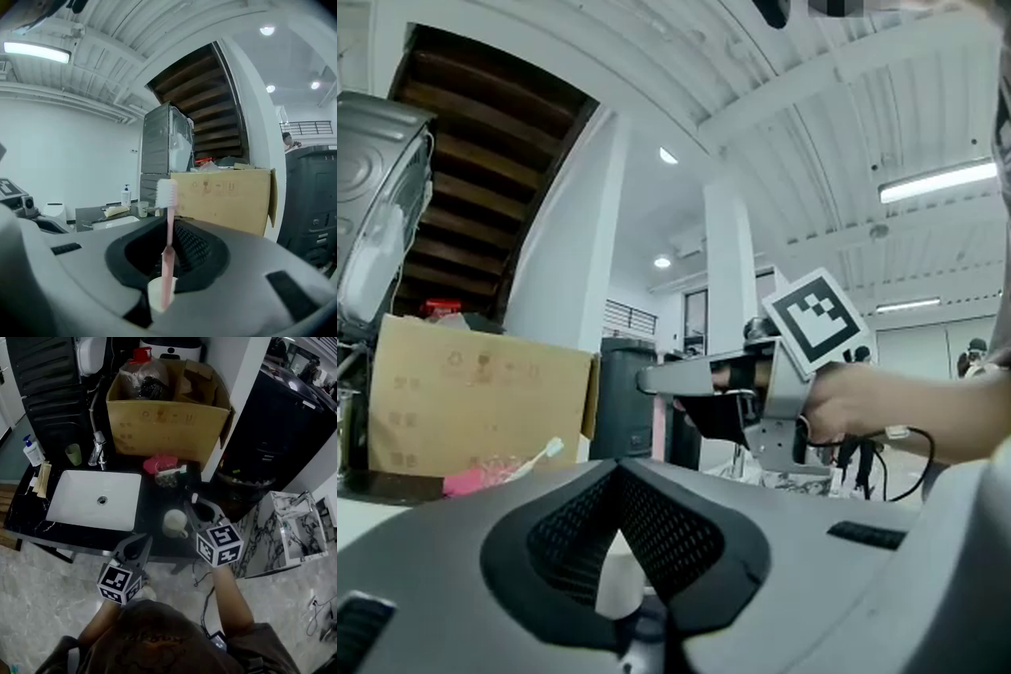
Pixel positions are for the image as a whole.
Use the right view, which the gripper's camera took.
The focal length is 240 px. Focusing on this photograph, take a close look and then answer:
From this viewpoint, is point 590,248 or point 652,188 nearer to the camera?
point 590,248

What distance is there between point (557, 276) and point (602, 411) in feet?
2.329

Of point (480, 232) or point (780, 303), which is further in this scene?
point (480, 232)

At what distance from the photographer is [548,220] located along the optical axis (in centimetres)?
153.7

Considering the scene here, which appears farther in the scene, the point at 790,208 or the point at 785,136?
the point at 790,208

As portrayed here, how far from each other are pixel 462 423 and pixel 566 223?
4.027ft

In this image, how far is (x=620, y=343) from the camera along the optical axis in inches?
43.48

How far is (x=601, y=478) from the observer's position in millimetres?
85

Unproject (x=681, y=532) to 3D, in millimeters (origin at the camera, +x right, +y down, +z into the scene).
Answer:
(5, 57, 60)

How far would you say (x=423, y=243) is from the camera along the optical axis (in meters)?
1.142

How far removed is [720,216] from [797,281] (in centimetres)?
160.2

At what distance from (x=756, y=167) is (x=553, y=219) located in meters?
1.687

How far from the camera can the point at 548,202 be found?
164.8cm

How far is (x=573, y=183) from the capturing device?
1.322m

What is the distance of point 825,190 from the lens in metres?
1.944

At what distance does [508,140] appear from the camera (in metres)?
1.033

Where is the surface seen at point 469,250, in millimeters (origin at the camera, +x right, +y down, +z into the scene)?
(-1615, -715, 1429)
